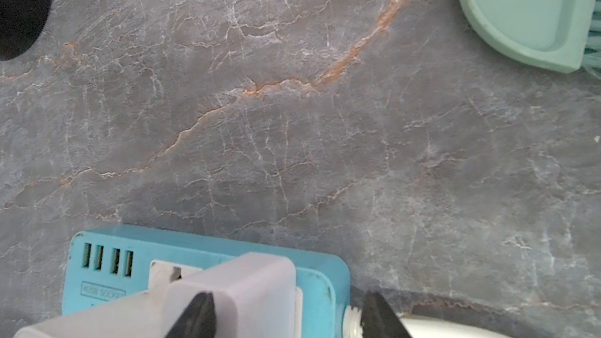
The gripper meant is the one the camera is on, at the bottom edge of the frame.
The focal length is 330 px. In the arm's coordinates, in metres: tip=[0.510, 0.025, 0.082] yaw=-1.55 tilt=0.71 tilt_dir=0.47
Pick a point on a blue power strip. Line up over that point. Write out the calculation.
Blue power strip: at (200, 245)
Where the gripper would land: (319, 281)
Error right in the picture ≈ -0.066 m
Error up in the picture ≈ 0.007 m
Picture right, in the arm's axes = (cos(yaw), sin(yaw)) = (cos(-1.55), sin(-1.55)) = (0.021, -1.000)
Picture up, in the arm's axes = (-sin(yaw), cos(yaw)) = (1.000, 0.021)
Move = error right * picture right + error up * picture up = -0.066 * (0.021, -1.000) + 0.007 * (1.000, 0.021) = (0.006, 0.066) m
Goal = tip + move = (0.510, 0.025) + (0.006, 0.066) = (0.516, 0.091) m
Length of the move = sqrt(0.006^2 + 0.066^2) = 0.066 m
Lined up before moving (within 0.02 m)? 0.066 >= 0.02, so no
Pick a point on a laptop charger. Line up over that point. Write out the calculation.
Laptop charger: at (250, 289)
Where the gripper would land: (319, 281)
Error right in the picture ≈ -0.009 m
Error up in the picture ≈ 0.007 m (measured in the arm's xy plane; from this camera angle, the point appears below the landing spot)
Picture right, in the arm's axes = (cos(yaw), sin(yaw)) = (cos(-1.55), sin(-1.55)) = (0.021, -1.000)
Picture up, in the arm's axes = (-sin(yaw), cos(yaw)) = (1.000, 0.021)
Move = error right * picture right + error up * picture up = -0.009 * (0.021, -1.000) + 0.007 * (1.000, 0.021) = (0.007, 0.009) m
Goal = tip + move = (0.510, 0.025) + (0.007, 0.009) = (0.517, 0.034) m
Length of the move = sqrt(0.007^2 + 0.009^2) = 0.011 m
Lined up before moving (within 0.02 m)? 0.011 < 0.02, so yes
